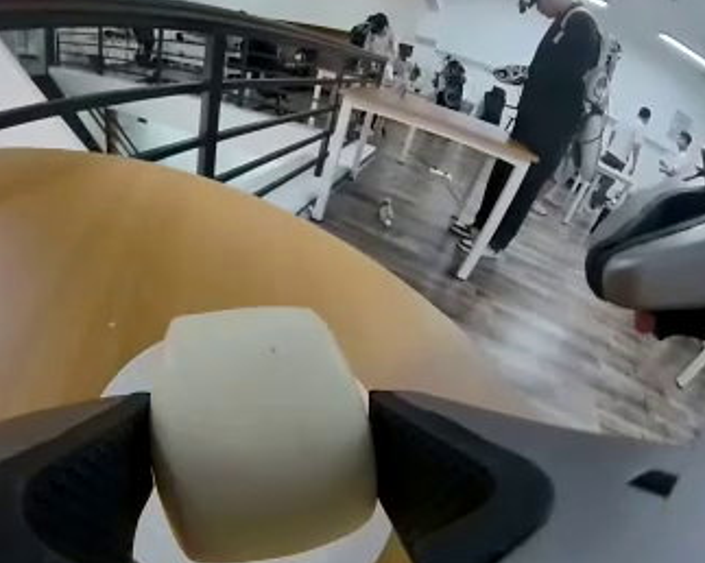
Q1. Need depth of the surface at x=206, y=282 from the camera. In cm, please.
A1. 23.1 cm

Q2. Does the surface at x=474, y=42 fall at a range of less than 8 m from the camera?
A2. yes

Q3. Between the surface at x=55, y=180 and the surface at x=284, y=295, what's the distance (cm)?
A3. 29.6 cm

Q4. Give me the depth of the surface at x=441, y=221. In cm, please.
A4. 264.4 cm

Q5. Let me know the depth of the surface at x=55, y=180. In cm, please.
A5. 25.4 cm

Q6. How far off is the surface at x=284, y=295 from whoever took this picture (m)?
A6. 0.250 m

